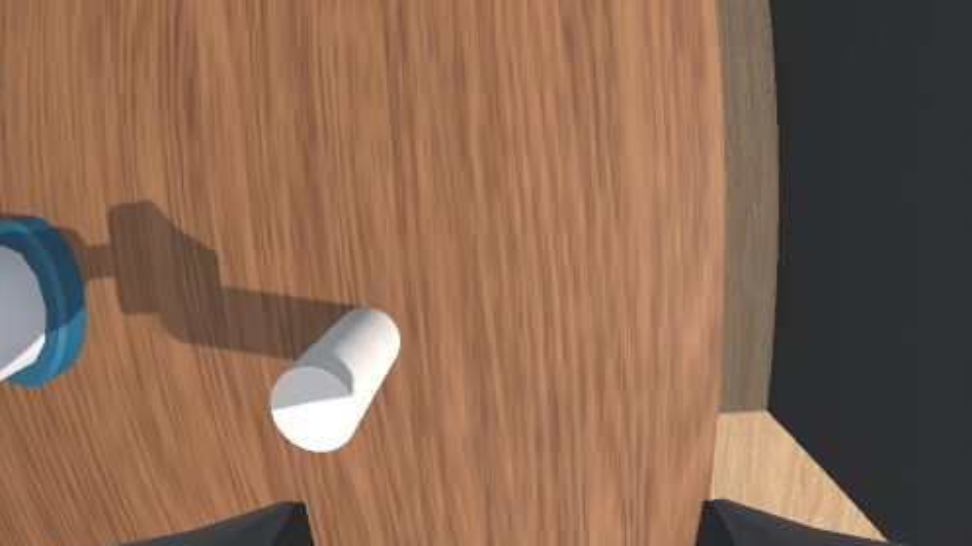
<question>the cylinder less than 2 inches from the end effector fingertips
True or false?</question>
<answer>false</answer>
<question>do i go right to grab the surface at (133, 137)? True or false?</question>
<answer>false</answer>
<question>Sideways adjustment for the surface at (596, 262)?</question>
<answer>1.4 inches to the right</answer>
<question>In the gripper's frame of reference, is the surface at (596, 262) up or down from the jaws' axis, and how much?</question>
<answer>1.2 inches up</answer>
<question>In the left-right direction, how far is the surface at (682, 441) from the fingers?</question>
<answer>3.1 inches to the right</answer>
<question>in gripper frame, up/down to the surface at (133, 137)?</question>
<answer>3.8 inches up</answer>
